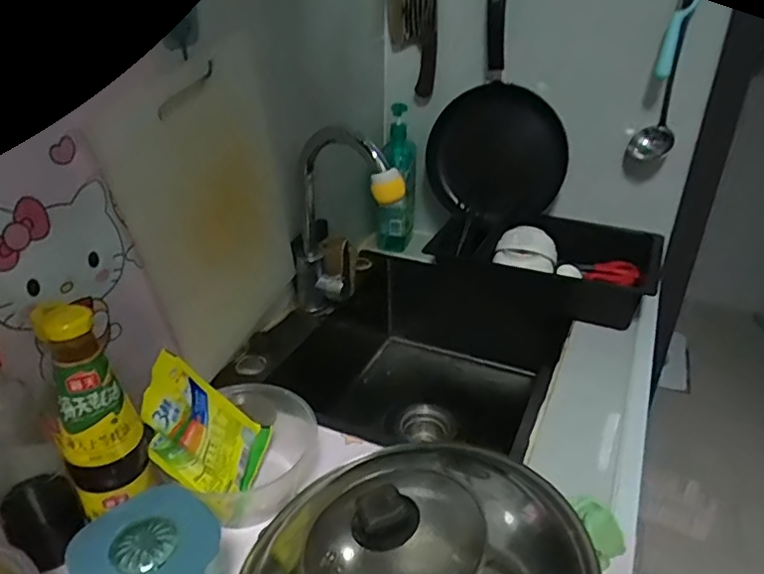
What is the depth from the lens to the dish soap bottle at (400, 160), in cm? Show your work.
Opposite edges: (401, 102), (394, 252)
Real span across the view: about 28.1 cm
Apparent span = sqrt((401 - 394)^2 + (252 - 102)^2) = 150 px
Focal length: about 580 px
Depth = focal length * real span / apparent span = 580 * 28.1 / 150 = 108.7 cm
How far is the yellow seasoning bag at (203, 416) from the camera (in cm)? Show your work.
Opposite edges: (143, 392), (257, 477)
Real span across the view: about 15.0 cm
Apparent span = sqrt((257 - 143)^2 + (477 - 392)^2) = 142 px
Depth = focal length * real span / apparent span = 580 * 15.0 / 142 = 61.3 cm
